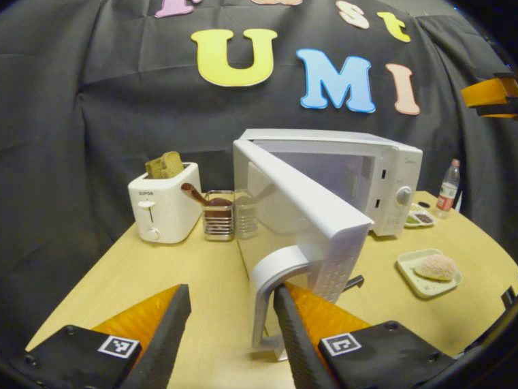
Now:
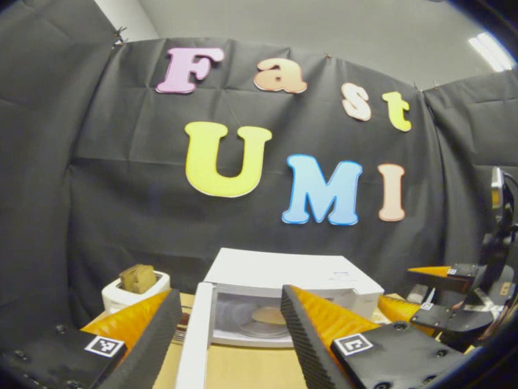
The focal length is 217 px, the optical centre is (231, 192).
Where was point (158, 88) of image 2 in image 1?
[157, 15]
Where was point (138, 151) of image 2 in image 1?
[147, 62]
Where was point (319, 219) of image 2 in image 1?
[338, 105]
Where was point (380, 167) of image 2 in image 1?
[388, 66]
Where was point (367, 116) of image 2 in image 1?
[365, 25]
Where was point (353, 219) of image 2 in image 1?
[371, 107]
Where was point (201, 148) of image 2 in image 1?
[210, 48]
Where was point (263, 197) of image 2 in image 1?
[278, 87]
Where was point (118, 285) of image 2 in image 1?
[145, 177]
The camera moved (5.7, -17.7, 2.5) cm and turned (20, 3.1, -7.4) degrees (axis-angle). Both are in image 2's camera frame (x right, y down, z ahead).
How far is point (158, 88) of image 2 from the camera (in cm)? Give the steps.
Match in image 1: (157, 15)
Lens distortion: too large to triangulate
Depth ≈ 87.5 cm
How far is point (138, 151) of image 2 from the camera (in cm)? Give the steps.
Match in image 1: (147, 62)
Lens distortion: too large to triangulate
Depth ≈ 79.8 cm
